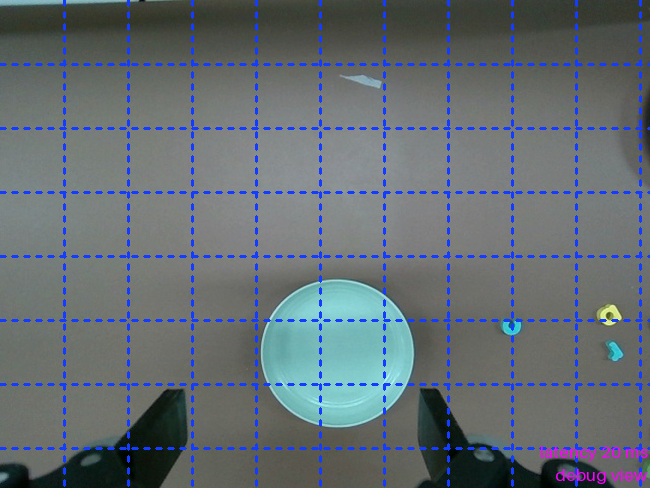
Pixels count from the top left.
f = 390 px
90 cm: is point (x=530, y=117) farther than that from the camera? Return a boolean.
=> false
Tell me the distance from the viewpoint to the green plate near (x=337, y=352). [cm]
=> 52.6 cm
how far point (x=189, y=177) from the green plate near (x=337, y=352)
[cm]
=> 30.3 cm
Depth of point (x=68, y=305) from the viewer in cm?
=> 53.4 cm
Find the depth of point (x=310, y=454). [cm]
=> 54.4 cm
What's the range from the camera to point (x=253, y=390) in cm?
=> 53.8 cm
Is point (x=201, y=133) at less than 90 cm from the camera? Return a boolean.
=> true
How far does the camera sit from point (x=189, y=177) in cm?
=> 51.7 cm
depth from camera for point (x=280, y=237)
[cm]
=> 52.1 cm
